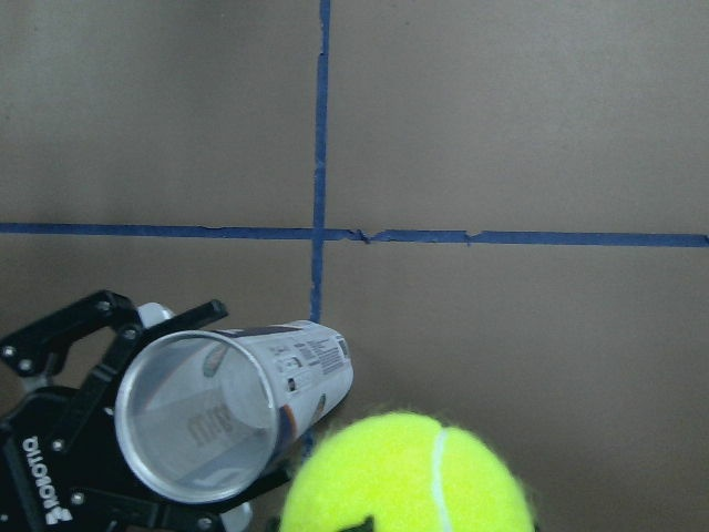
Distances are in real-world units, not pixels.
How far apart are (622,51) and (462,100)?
0.429ft

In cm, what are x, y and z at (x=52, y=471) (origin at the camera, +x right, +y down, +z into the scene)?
(-13.9, 9.5, 23.4)

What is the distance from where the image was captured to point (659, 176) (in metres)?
0.399

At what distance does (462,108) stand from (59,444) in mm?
367

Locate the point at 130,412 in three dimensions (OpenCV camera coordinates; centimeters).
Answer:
(-10.3, 6.8, 23.4)

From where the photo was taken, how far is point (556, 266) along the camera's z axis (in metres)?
0.407

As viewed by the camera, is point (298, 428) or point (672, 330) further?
point (672, 330)

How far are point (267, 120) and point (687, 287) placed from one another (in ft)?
1.212

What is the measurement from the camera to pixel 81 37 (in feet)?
1.634

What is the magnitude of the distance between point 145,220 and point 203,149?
84 millimetres

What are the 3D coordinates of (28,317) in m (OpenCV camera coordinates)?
(-0.310, 0.050, 0.484)

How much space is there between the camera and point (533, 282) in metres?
0.409

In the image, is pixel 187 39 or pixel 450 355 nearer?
pixel 450 355

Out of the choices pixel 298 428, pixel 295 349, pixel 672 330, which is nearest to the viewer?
pixel 298 428

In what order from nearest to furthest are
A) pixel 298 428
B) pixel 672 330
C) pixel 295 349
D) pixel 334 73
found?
pixel 298 428, pixel 295 349, pixel 672 330, pixel 334 73

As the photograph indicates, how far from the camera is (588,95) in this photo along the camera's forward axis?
0.413m

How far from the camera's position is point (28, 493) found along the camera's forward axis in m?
0.231

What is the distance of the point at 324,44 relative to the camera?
1.493 feet

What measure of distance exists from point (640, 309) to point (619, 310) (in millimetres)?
15

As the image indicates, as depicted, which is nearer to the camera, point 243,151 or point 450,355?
point 450,355

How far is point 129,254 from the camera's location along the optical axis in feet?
1.547

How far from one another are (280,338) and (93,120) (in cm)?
34.2

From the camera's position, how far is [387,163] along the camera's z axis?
43.7 cm
